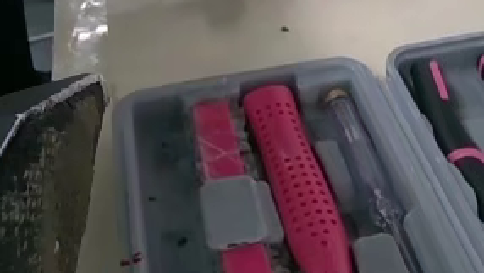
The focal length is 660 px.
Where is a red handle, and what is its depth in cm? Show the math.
Location: (313, 228)
Endpoints: (274, 196), (324, 179)
Size in the image = √((324 − 274)² + (196 − 179)²) = 53 px
Real size ≈ 2.1 cm
Distance = focal length × real size / size in the image = 660 × 2.1 / 53 = 26.2 cm
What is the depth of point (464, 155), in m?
0.269
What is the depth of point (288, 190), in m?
0.256
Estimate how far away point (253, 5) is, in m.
0.380
